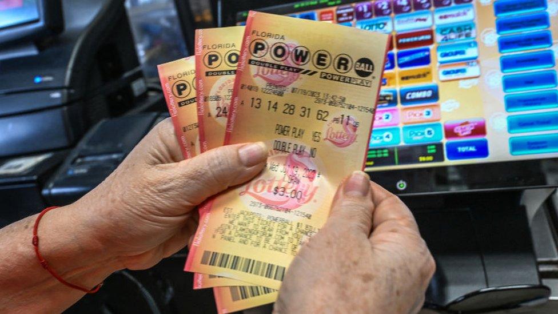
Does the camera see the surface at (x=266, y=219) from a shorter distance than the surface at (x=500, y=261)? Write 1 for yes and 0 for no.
1
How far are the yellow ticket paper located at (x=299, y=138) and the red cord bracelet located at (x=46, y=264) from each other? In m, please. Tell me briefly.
0.180 meters
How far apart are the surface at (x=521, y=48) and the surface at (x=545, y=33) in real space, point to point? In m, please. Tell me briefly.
0.018 meters or so.
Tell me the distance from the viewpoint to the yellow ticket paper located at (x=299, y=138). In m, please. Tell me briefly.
Somewhere near 0.376 meters.
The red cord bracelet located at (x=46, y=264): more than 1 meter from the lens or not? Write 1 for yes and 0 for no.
0
